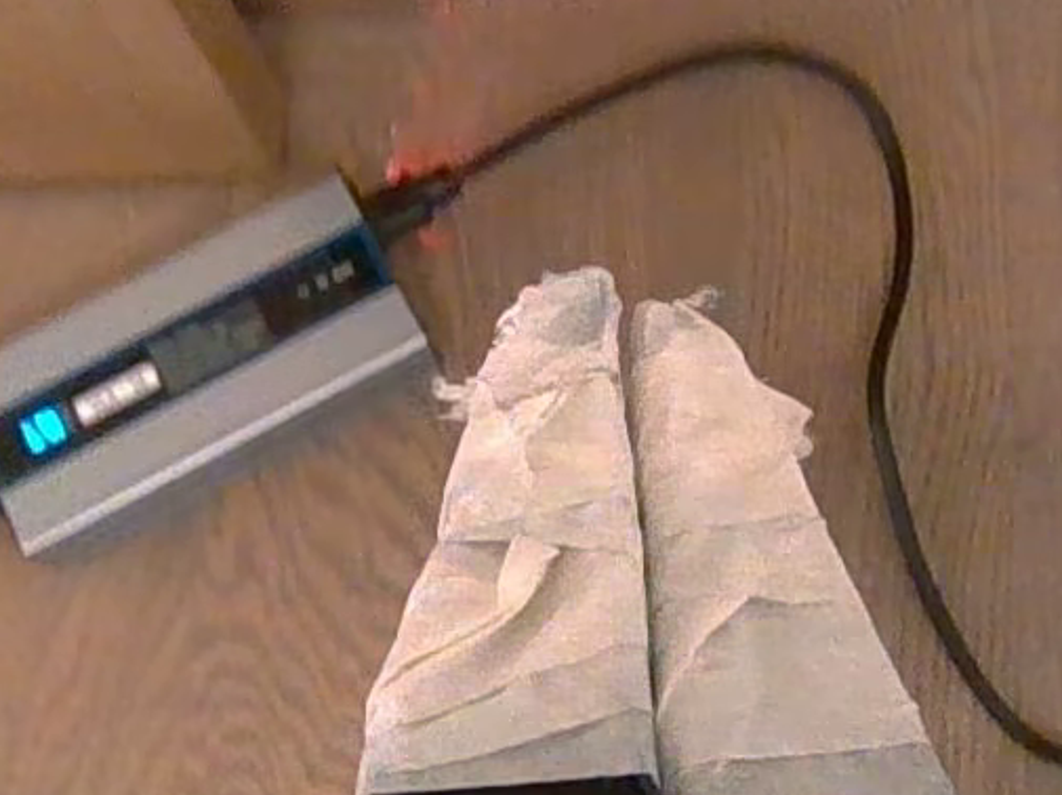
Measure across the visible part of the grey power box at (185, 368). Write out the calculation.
True size: about 10.6 cm
Endpoints: (136, 275), (235, 463)
Size in pixels = sqrt((235 - 136)^2 + (463 - 275)^2) = 212 px
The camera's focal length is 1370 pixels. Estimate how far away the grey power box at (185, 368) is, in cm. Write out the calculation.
Distance from the camera = focal length * true size / size in pixels = 1370 * 10.6 / 212 = 68.5 cm
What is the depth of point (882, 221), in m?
0.695
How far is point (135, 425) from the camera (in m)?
0.653
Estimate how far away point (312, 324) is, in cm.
65.5
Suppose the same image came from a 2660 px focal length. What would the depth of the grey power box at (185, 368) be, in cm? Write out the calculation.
Distance from the camera = focal length * true size / size in pixels = 2660 * 10.6 / 212 = 133.0 cm
